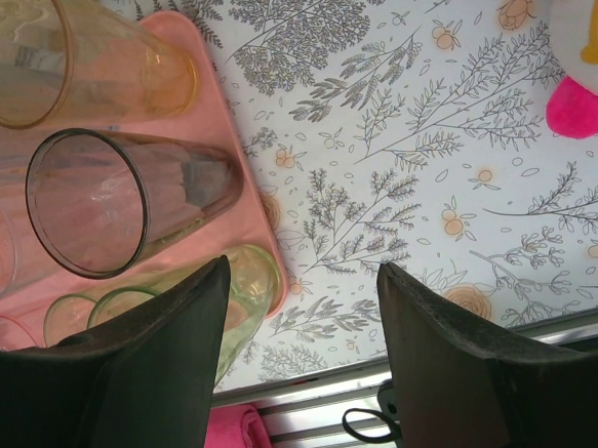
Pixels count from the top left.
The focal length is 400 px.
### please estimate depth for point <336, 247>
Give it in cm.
about 32.9 cm

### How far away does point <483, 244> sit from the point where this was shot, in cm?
about 29.3 cm

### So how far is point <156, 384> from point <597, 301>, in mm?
about 309 mm

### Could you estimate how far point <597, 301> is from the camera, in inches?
about 10.9 in

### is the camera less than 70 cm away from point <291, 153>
yep

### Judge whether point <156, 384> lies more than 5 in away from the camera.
nope

